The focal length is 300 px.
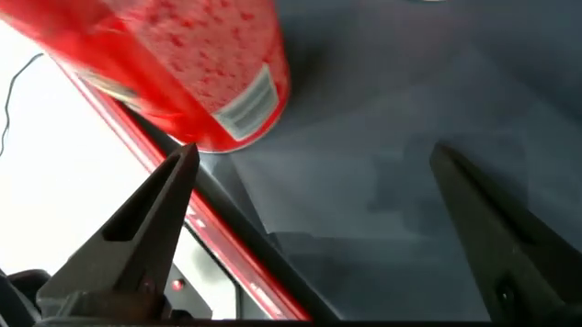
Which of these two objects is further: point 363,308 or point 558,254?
point 363,308

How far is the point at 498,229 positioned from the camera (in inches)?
3.07

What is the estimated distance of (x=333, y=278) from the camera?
133mm

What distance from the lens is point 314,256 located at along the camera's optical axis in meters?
0.14

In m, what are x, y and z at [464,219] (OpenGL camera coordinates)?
(0.056, -0.018, -0.095)

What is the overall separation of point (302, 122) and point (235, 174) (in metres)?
0.04

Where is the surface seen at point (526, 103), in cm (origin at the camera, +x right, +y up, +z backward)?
(10.6, 2.7, -13.3)

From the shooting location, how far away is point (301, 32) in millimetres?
151

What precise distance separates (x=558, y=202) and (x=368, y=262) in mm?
85

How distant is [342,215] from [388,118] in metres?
0.05

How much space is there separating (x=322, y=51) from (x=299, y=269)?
10.5 cm

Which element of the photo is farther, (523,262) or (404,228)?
(404,228)

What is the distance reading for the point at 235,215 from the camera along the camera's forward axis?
0.14 m

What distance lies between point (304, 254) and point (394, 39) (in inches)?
4.39

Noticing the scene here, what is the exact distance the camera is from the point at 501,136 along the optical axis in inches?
5.22

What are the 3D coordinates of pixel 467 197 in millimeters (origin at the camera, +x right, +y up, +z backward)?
(56, -11, -93)

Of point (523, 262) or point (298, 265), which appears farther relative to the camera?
point (298, 265)

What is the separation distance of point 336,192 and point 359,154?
0.82 inches

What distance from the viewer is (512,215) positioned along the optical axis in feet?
0.26

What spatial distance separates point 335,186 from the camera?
13.7cm

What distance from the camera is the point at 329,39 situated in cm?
14.9
